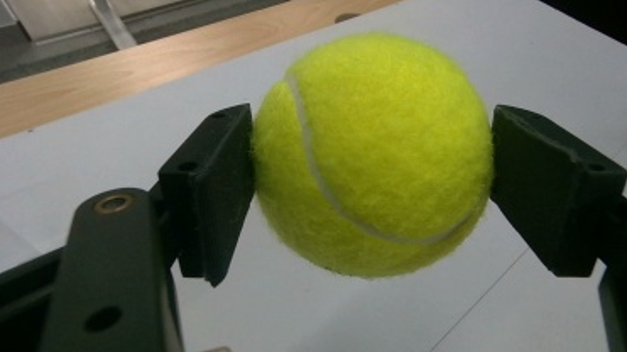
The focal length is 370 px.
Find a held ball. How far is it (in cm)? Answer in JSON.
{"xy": [374, 154], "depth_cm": 8.8}
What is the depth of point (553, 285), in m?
0.240
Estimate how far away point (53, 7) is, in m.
1.501
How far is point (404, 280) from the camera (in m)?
0.229
